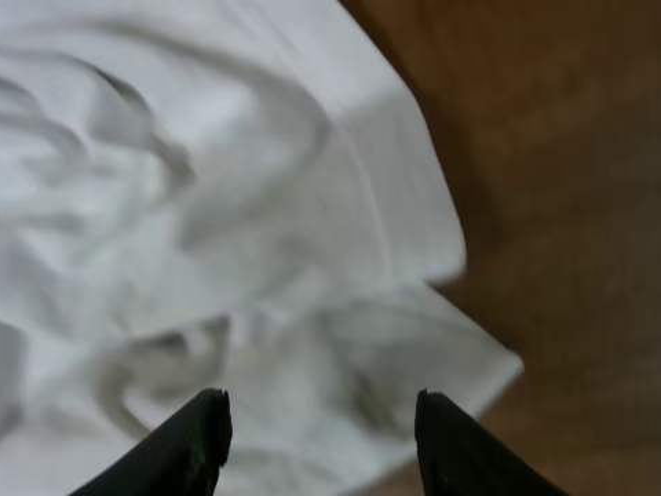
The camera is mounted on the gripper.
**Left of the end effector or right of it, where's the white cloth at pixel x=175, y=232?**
Left

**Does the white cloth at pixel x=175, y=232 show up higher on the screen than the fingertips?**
Yes

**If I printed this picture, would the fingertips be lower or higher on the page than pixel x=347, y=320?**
Lower

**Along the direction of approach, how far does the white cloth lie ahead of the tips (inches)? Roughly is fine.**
3 in

